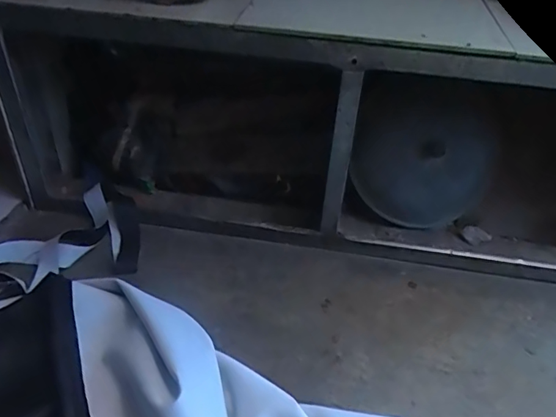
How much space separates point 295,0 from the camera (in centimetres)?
87.0

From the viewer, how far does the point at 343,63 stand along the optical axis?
2.339 feet

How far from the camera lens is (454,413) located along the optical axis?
26.48 inches

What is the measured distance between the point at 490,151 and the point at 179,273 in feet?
1.869

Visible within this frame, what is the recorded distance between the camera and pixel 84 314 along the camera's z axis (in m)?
0.674

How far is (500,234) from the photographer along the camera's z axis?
917 millimetres

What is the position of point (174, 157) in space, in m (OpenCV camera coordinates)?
(-0.198, -0.098, 0.936)

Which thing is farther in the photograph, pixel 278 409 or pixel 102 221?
pixel 102 221

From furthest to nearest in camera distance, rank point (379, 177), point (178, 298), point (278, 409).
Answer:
point (379, 177), point (178, 298), point (278, 409)

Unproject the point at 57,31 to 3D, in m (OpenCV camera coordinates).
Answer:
(-0.340, -0.273, 0.755)

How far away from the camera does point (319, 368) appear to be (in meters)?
0.718

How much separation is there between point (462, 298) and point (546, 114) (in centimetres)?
33.5

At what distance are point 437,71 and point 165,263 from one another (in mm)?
527

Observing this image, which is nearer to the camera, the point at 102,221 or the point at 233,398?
the point at 233,398

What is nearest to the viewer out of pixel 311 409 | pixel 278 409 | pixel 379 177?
pixel 278 409

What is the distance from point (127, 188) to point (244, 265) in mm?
277

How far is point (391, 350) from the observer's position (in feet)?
2.457

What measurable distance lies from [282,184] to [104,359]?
17.68 inches

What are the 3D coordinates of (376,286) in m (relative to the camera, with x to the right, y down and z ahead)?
(0.171, 0.135, 0.847)

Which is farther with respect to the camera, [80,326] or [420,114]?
[420,114]

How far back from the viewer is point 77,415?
1.923 feet

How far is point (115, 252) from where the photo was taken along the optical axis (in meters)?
0.860

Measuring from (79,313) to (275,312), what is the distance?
29.0cm
